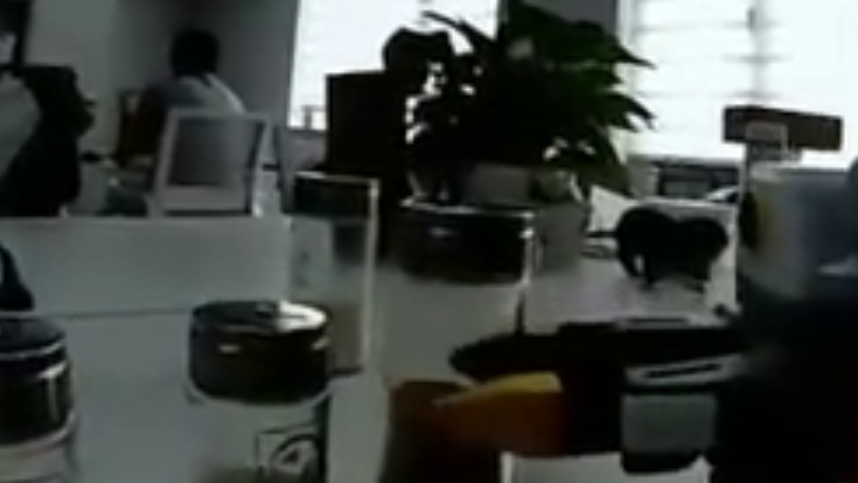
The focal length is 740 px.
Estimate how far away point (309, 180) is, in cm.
44.2
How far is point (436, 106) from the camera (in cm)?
99.6
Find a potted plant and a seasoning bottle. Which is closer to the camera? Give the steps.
Potted plant: at (520, 106), depth ≈ 95.4 cm
Seasoning bottle: at (253, 351), depth ≈ 20.2 cm
Compare the depths: 20.2 < 95.4
Closer: seasoning bottle
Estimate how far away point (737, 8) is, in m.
2.36
